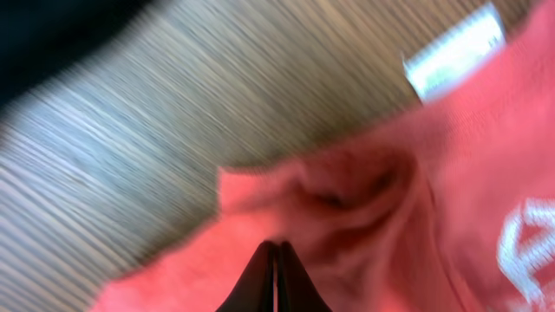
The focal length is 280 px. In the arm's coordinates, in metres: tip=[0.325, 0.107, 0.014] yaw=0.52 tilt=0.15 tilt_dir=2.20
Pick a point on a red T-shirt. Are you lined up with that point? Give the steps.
Red T-shirt: at (411, 211)
Going straight down, the gripper lands at: (276, 220)
Gap right in the image ≈ 0.055 m
Gap up in the image ≈ 0.007 m
Image right, in the arm's axes = (cos(yaw), sin(yaw)) = (cos(0.52), sin(0.52)) = (0.868, 0.497)
Image up, in the arm's axes = (-sin(yaw), cos(yaw)) = (-0.497, 0.868)
Move = gap right * image right + gap up * image up = 0.055 * (0.868, 0.497) + 0.007 * (-0.497, 0.868) = (0.044, 0.033) m
New position = tip + move = (0.325, 0.107) + (0.044, 0.033) = (0.369, 0.140) m
Length of the move = sqrt(0.044^2 + 0.033^2) = 0.055 m
Lined up (within 0.02 m)? 0.055 >= 0.02, so no
